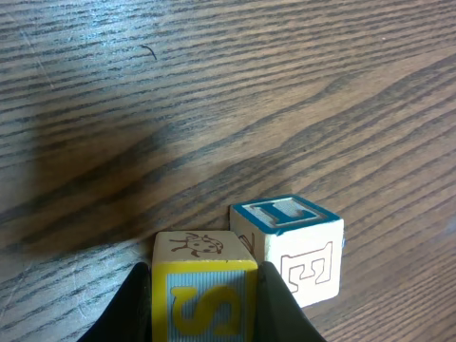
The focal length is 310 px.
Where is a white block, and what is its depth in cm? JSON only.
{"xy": [289, 232], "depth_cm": 9.8}
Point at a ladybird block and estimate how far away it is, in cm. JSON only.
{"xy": [204, 265], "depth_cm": 8.2}
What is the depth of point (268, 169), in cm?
12.5
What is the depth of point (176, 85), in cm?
10.6
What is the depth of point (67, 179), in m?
0.102
